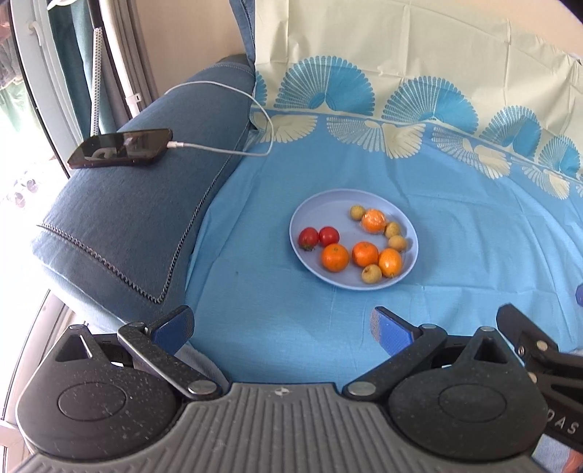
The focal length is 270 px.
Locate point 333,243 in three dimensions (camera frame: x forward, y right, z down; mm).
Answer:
(376, 69, 0)

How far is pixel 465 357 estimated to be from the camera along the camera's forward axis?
0.216ft

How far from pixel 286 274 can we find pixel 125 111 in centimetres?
76.6

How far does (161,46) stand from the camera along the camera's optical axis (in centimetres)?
70.3

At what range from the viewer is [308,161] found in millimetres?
532

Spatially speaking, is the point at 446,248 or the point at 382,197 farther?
the point at 382,197

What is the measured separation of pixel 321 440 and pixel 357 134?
0.64 meters

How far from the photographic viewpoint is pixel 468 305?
12.22 inches

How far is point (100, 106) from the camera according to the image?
58.9 centimetres

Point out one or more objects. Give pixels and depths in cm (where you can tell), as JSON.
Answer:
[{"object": "white charging cable", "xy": [229, 151]}, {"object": "pale blue plate", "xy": [320, 207], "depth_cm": 42.6}, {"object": "dark blue sofa armrest", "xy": [120, 218], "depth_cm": 25.7}, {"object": "black phone", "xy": [122, 148], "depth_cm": 29.8}]

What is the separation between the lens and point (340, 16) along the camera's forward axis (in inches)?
18.46

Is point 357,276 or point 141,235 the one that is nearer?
point 141,235

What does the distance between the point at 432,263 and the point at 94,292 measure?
434 millimetres

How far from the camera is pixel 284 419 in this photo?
0.05 m

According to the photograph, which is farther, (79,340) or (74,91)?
(74,91)

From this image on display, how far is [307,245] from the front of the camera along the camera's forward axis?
0.37 metres

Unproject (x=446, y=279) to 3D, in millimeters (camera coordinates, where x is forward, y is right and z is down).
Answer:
(342, 236, 52)

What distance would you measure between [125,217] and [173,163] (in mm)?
109
